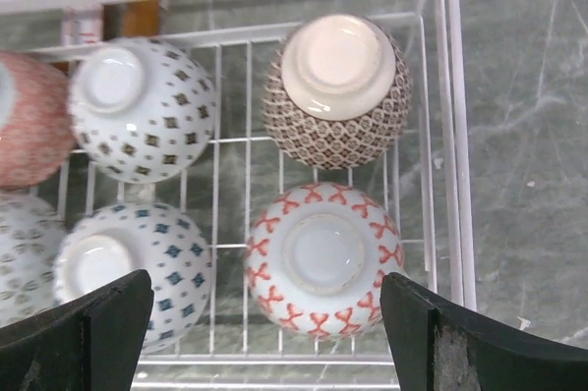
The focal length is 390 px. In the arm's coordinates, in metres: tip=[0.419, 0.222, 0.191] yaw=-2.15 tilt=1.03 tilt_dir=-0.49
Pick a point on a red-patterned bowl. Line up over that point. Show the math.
Red-patterned bowl: pixel (16, 138)
Going straight down, the gripper lands at: (295, 281)
Offset right in the picture ≈ -0.211 m
Offset up in the picture ≈ 0.106 m
Picture right, in the arm's axes = (cos(yaw), sin(yaw)) = (cos(-2.15), sin(-2.15)) = (-0.547, -0.837)
Picture up, in the arm's axes = (-sin(yaw), cos(yaw)) = (0.837, -0.547)
Move = offset right × picture right + offset up × picture up = -0.211 × (-0.547, -0.837) + 0.106 × (0.837, -0.547) = (0.204, 0.119) m
Target = tip + move = (0.419, 0.222) + (0.204, 0.119) = (0.623, 0.341) m
Length of the move = √(0.204² + 0.119²) = 0.236 m
Lined up before moving (within 0.02 m)? 0.236 ≥ 0.02, so no
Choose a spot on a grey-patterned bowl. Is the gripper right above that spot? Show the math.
Grey-patterned bowl: pixel (337, 87)
Going straight down, the gripper lands at: (295, 281)
Offset right in the picture ≈ 0.027 m
Offset up in the picture ≈ 0.121 m
Picture right, in the arm's axes = (cos(yaw), sin(yaw)) = (cos(-2.15), sin(-2.15)) = (-0.547, -0.837)
Picture up, in the arm's axes = (-sin(yaw), cos(yaw)) = (0.837, -0.547)
Move = offset right × picture right + offset up × picture up = 0.027 × (-0.547, -0.837) + 0.121 × (0.837, -0.547) = (0.087, -0.089) m
Target = tip + move = (0.419, 0.222) + (0.087, -0.089) = (0.506, 0.133) m
Length of the move = √(0.087² + (-0.089)²) = 0.124 m
Lined up (within 0.02 m)? 0.124 ≥ 0.02, so no
